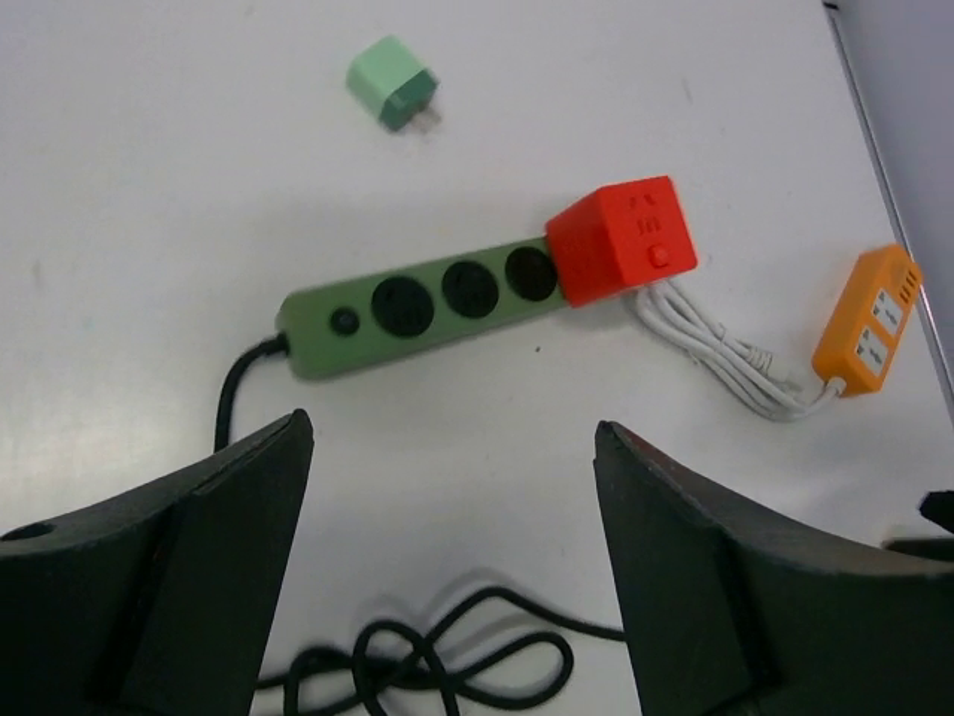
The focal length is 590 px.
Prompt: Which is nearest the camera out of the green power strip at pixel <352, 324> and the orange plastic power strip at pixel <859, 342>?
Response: The green power strip.

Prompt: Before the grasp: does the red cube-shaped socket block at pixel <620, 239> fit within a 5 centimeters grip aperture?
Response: Nope.

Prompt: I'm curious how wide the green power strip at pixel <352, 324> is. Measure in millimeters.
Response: 48 millimeters.

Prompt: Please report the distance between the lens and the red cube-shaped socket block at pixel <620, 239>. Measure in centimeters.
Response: 32.6 centimeters.

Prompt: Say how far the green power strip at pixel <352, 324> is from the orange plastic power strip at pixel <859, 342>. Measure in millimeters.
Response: 428 millimeters.

